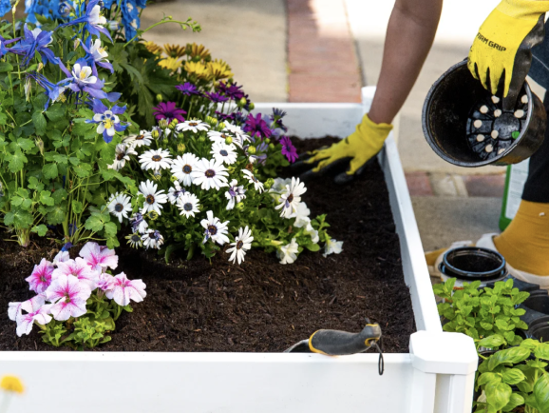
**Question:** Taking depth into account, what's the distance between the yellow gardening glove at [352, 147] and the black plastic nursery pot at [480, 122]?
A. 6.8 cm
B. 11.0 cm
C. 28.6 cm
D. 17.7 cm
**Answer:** C

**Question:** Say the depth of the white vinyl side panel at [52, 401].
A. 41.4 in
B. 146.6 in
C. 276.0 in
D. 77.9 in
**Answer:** D

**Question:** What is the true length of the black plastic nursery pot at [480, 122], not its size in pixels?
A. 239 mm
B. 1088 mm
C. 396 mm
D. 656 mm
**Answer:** A

